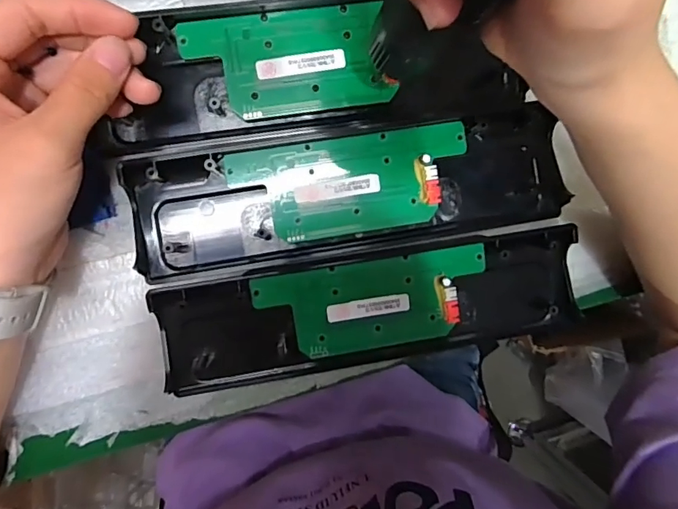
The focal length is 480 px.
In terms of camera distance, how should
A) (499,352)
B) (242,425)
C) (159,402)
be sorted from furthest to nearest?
(499,352) → (242,425) → (159,402)

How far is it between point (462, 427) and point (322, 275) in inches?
9.56

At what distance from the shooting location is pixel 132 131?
0.865ft

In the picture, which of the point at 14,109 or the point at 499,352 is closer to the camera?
the point at 14,109

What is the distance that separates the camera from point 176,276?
0.892 ft

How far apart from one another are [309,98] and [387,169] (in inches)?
2.34

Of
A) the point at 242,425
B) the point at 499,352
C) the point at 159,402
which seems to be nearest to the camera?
the point at 159,402

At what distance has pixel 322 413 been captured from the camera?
392mm

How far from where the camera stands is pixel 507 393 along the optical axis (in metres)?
1.20

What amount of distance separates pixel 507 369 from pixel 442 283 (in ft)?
3.34

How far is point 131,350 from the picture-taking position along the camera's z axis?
27.5 cm

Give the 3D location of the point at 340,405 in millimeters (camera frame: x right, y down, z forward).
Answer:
(1, 126, 395)

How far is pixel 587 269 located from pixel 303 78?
0.22 m

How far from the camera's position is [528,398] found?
46.01 inches

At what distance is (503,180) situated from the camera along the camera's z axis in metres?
0.29

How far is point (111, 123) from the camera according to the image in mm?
261

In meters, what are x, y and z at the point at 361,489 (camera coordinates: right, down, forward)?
(0.014, 0.142, 0.289)

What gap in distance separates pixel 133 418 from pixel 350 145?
0.677 feet

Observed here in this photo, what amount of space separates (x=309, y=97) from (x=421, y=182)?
0.08m

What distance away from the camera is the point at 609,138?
17.7 cm

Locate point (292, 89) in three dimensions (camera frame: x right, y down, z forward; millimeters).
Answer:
(-26, -92, 266)

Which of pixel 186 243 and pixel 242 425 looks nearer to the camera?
pixel 186 243
